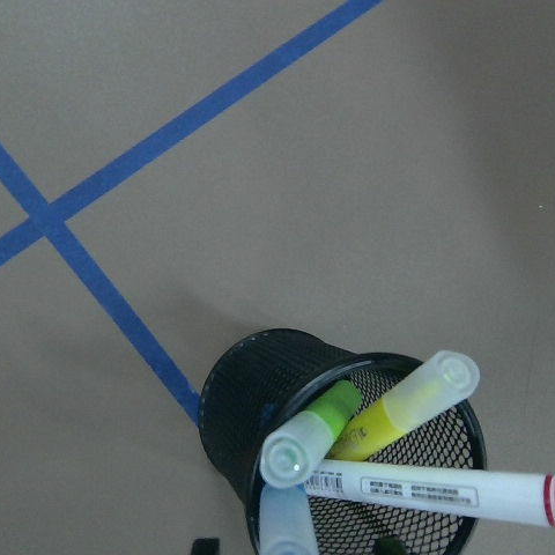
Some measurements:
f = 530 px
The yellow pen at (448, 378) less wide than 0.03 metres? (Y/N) Y
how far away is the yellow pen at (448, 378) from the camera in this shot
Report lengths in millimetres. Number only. 162
